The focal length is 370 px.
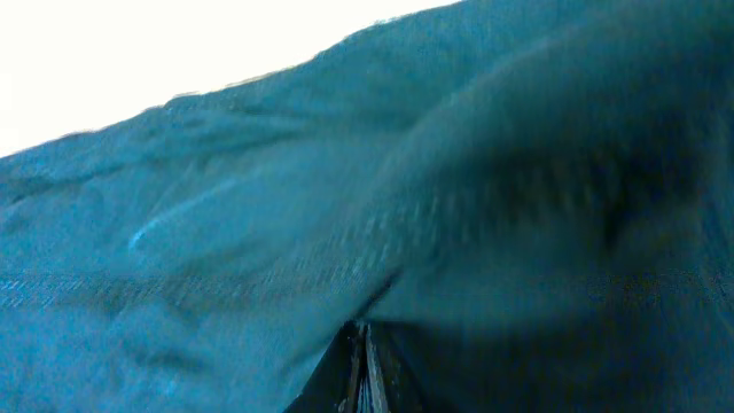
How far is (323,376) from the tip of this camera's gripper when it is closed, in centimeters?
3.2

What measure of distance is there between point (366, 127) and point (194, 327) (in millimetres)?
105

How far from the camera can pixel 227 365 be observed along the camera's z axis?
14.1 cm

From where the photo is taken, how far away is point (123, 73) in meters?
0.198

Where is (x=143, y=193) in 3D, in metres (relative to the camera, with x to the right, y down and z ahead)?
(-0.104, -0.006, 0.175)

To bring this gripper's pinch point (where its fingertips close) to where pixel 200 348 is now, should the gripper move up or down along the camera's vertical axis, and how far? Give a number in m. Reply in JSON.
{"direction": "down", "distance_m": 0.022}

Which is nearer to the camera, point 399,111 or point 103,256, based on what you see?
point 399,111

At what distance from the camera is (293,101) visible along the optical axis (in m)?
0.145

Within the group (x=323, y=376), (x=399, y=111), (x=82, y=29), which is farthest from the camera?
(x=82, y=29)

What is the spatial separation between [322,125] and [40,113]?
20.8 cm

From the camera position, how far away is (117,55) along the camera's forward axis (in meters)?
0.202

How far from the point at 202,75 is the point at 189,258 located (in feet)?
0.277

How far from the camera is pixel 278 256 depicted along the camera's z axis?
14.0 centimetres

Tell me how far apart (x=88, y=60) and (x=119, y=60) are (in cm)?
2.9

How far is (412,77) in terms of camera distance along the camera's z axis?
127mm

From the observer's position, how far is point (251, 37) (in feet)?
0.531

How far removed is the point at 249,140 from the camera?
0.153 m

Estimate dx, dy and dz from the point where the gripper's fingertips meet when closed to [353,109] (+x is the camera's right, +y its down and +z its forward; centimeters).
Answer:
(-0.3, -7.0, 4.1)

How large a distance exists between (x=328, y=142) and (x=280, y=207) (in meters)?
0.030

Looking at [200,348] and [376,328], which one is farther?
[200,348]

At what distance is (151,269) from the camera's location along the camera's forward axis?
0.539ft

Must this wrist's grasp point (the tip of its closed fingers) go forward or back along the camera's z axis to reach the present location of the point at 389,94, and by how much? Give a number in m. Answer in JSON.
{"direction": "forward", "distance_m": 0.036}

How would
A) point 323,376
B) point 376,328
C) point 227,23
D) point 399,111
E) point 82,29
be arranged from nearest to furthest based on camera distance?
1. point 323,376
2. point 376,328
3. point 399,111
4. point 227,23
5. point 82,29

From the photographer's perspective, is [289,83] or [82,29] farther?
[82,29]

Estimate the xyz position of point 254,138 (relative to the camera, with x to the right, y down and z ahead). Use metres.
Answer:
(-0.045, -0.027, 0.152)

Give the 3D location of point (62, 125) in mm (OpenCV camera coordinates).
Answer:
(-178, -47, 217)

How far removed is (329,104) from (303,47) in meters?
0.030
